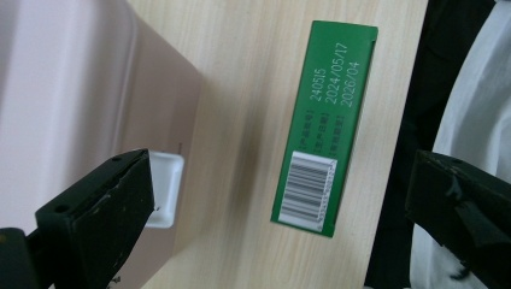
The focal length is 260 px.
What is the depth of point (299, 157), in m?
0.113
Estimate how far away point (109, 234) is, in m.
0.068
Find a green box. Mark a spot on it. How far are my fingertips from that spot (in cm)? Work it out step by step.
Where the fingertips would meet: pixel (277, 161), depth ≈ 11.4 cm
Green box: pixel (322, 127), depth ≈ 11.2 cm
Forward = object depth − fingertip depth = 11.2 − 11.4 = -0.2 cm
Right of the fingertips ≈ 1.9 cm
Down from the fingertips ≈ -1.5 cm
Total distance = √(forward² + right² + down²) = √((-0.2)² + 1.9² + (-1.5)²) = 2.4 cm
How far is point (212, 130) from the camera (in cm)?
26.6
